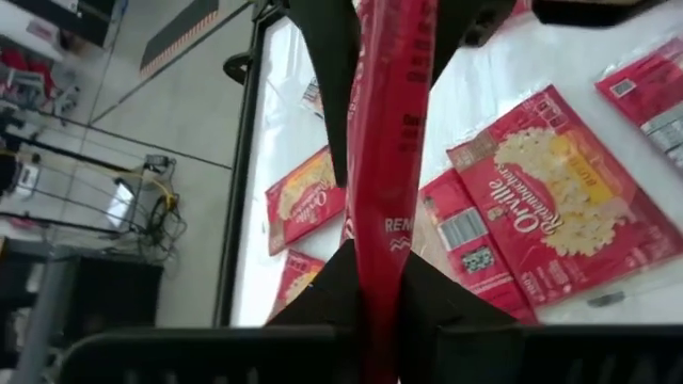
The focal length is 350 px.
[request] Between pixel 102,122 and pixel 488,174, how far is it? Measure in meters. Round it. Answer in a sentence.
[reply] Pixel 488,174 and pixel 102,122 are 4.7 m apart.
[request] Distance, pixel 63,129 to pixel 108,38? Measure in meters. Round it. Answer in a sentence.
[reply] distance from pixel 63,129 to pixel 108,38 is roughly 1.5 m
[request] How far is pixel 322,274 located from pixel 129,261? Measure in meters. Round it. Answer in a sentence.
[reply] In the real scene, pixel 322,274 and pixel 129,261 are separated by 2.4 m, point to point.
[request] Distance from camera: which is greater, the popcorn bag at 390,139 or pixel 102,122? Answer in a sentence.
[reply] Of the popcorn bag at 390,139 and pixel 102,122, the one farther from the camera is pixel 102,122.
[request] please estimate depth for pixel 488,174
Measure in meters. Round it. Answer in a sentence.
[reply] From the lens, pixel 488,174 is about 0.3 m away.
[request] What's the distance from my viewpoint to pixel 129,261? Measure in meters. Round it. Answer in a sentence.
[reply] Pixel 129,261 appears at a camera distance of 2.1 m.
